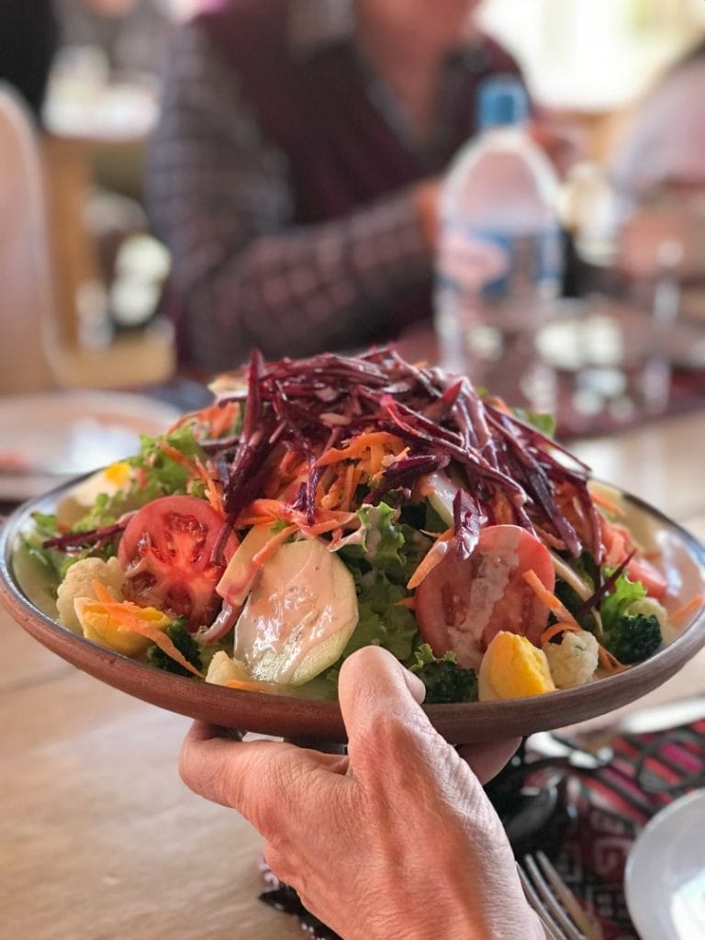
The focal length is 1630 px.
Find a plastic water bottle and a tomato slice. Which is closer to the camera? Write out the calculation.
Plastic water bottle: at (499, 248), depth: about 123.7 cm
Tomato slice: at (484, 593), depth: about 64.6 cm
Compare the depths: 64.6 < 123.7
Closer to the camera: tomato slice
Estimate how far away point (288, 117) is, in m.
1.596
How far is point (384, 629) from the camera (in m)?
0.632
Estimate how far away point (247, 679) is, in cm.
62.4
